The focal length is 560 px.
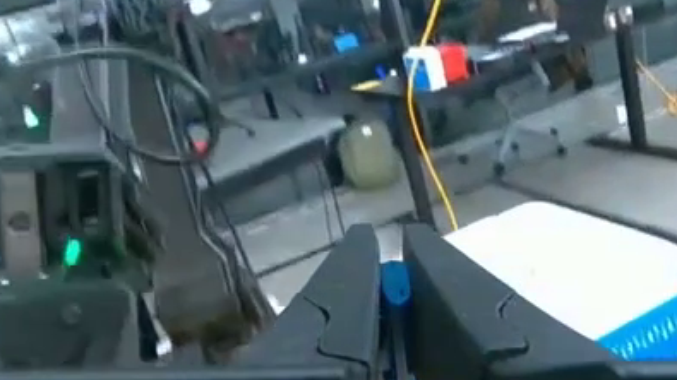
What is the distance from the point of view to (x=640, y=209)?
251.6 cm

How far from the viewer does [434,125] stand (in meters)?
3.72

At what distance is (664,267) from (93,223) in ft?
1.51

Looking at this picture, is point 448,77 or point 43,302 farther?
point 448,77

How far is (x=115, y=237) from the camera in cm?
18.1

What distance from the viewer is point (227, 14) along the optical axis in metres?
3.24

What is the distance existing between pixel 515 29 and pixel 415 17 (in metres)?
0.78

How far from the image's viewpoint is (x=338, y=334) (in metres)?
0.07

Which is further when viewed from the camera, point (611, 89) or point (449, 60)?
point (611, 89)

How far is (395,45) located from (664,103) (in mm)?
1897

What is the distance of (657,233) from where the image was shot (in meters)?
2.29

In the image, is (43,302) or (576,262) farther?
(576,262)

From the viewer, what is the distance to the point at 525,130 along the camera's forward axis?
147.19 inches

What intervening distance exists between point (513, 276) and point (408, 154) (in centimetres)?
191.8

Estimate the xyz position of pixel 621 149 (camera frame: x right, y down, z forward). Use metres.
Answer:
(1.660, -0.238, 3.236)

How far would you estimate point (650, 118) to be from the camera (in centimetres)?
353.3

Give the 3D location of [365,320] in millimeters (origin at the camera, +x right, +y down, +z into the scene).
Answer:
(3, 16, 69)

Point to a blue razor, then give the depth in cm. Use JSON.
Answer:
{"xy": [395, 290], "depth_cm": 9.2}
